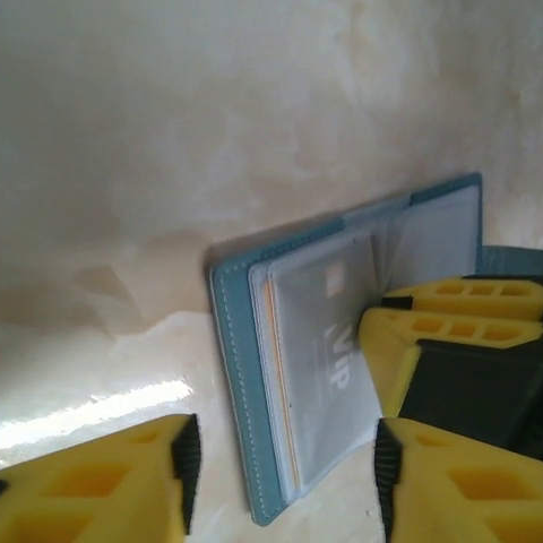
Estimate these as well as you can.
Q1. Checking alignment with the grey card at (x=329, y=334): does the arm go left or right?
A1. right

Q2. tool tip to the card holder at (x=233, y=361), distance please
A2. ~0.050 metres

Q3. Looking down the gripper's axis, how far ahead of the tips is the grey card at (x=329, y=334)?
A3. ~0.069 metres

